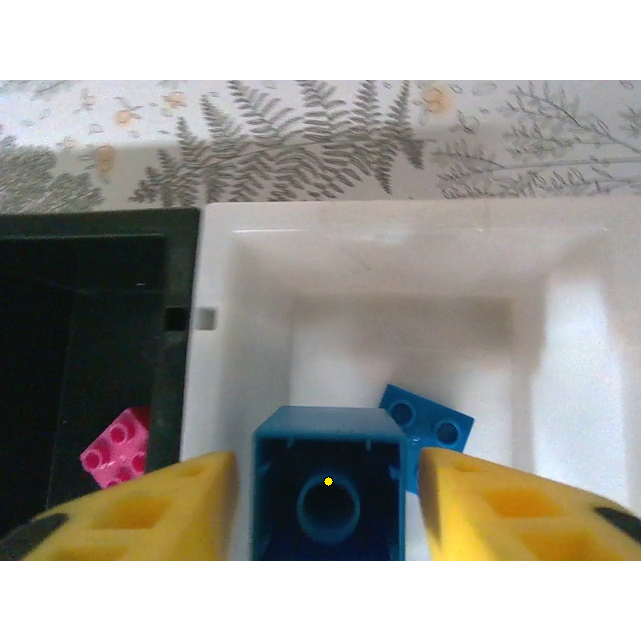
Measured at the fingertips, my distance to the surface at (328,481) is 0.3 inches.
